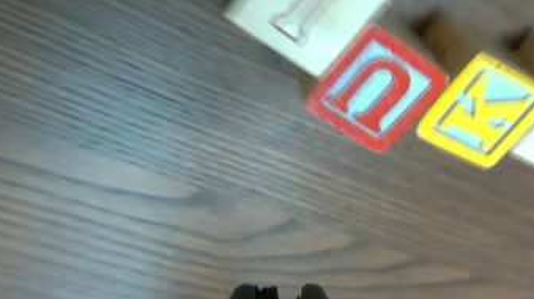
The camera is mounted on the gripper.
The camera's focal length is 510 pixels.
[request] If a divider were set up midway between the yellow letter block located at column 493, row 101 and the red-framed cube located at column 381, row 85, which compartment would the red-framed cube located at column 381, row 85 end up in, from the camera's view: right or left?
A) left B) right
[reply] A
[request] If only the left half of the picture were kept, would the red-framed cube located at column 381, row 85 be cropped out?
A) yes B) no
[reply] A
